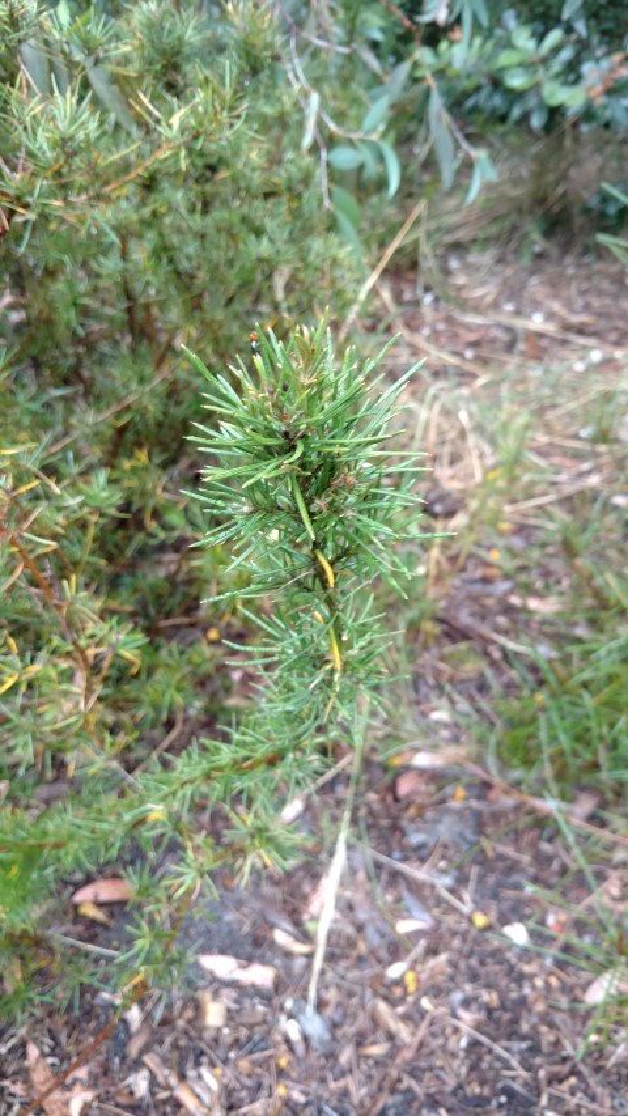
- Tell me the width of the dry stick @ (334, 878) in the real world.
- 0.6 cm
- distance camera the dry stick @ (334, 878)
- 73.7 cm
